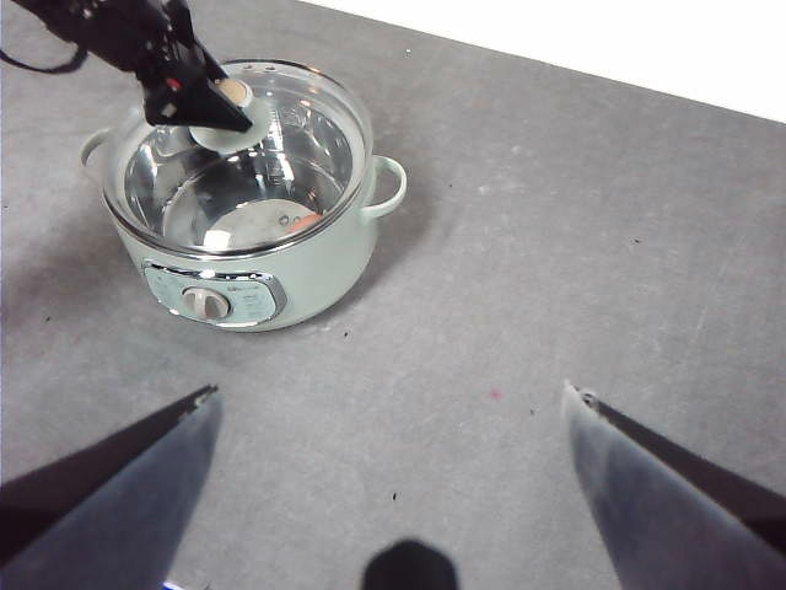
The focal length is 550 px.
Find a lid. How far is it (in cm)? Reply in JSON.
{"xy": [222, 193], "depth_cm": 61.1}
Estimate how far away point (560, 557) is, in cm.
45.0
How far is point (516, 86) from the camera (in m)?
0.771
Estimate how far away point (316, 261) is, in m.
0.482
